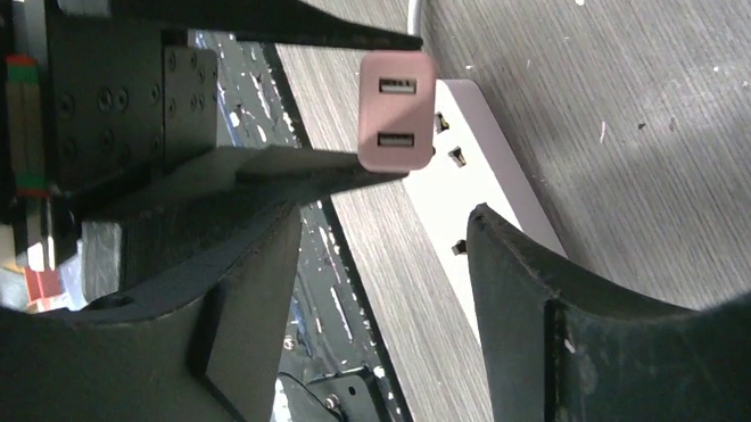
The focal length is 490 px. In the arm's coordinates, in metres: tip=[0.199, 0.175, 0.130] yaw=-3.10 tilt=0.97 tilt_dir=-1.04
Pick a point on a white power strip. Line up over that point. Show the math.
White power strip: at (471, 176)
Spot straight below the gripper: (501, 183)
Gap right in the picture: about -0.013 m
Gap up in the picture: about 0.003 m
Picture right, in the arm's axes = (cos(yaw), sin(yaw)) = (cos(-3.10), sin(-3.10)) = (-0.999, -0.042)
Picture up, in the arm's axes = (-sin(yaw), cos(yaw)) = (0.042, -0.999)
Move = gap right * picture right + gap up * picture up = -0.013 * (-0.999, -0.042) + 0.003 * (0.042, -0.999) = (0.013, -0.002) m
New position = tip + move = (0.199, 0.175) + (0.013, -0.002) = (0.212, 0.173) m
Length of the move = sqrt(0.013^2 + (-0.002)^2) = 0.013 m
Lined up to begin with (within 0.02 m)? 0.013 < 0.02, so yes
